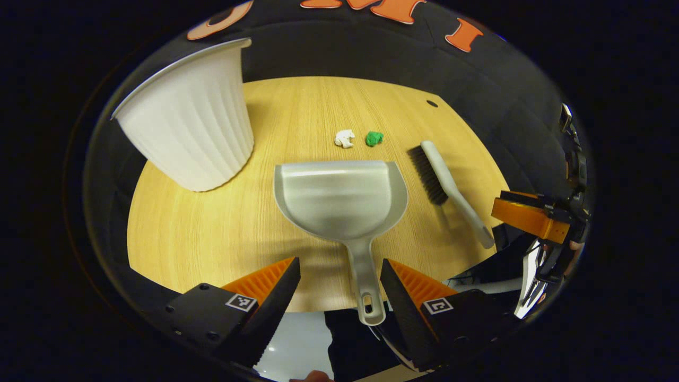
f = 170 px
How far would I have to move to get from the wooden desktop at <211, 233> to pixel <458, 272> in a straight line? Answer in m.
0.353 m
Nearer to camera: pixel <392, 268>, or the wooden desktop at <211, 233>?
Pixel <392, 268> is nearer.
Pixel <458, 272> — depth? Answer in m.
The camera is 0.181 m from pixel <458, 272>.
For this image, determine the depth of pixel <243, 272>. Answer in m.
Roughly 0.156 m.
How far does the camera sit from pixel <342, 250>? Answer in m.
0.186 m or so.
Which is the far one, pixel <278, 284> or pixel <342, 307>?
Pixel <342, 307> is further away.
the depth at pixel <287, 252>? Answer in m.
0.177 m or so.
